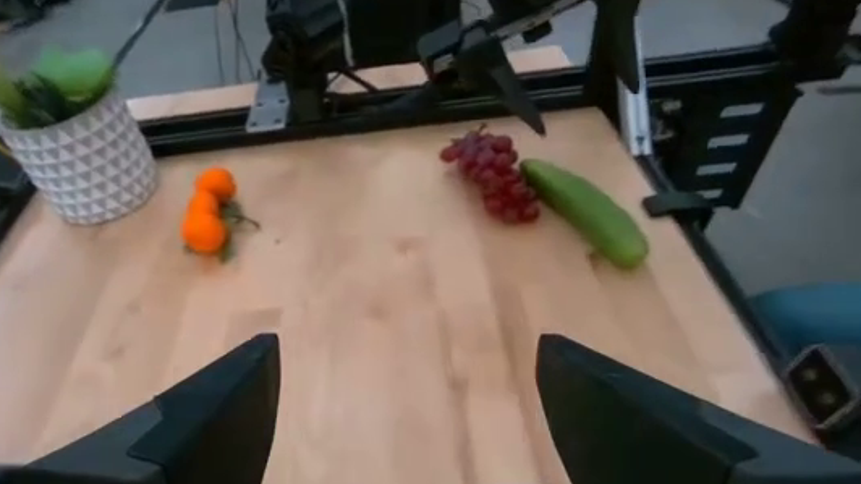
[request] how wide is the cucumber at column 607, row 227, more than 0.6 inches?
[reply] yes
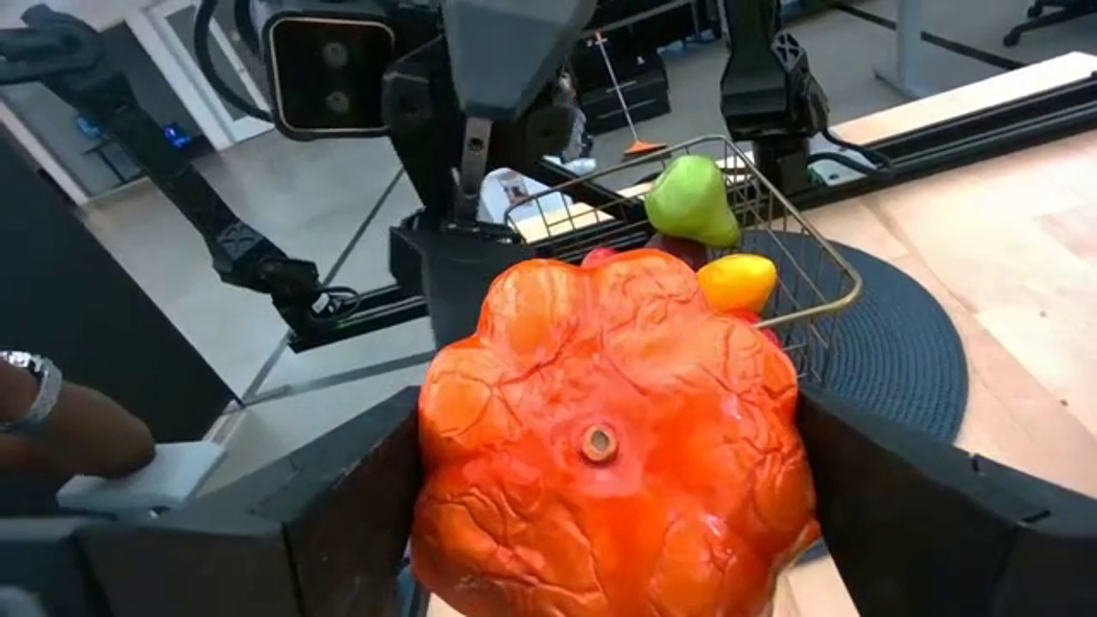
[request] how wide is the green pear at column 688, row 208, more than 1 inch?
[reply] yes
